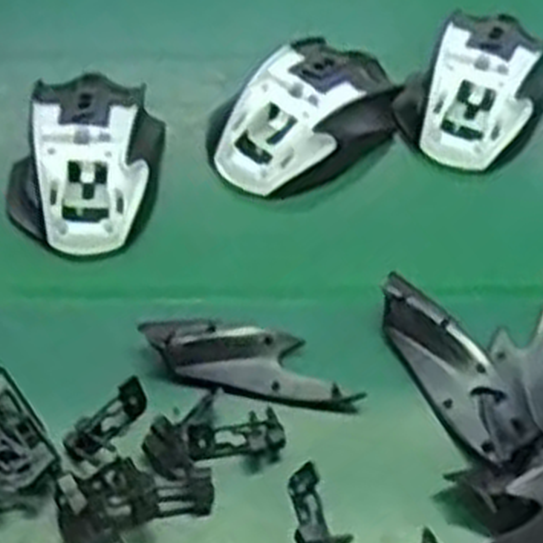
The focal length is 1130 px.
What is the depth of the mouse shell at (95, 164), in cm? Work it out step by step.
Endpoints: (84, 73), (84, 258)
True size ≈ 9.6 cm
Size in the image = 258 - 73 = 185 px
Depth = focal length × true size / size in the image = 1130 × 9.6 / 185 = 58.6 cm
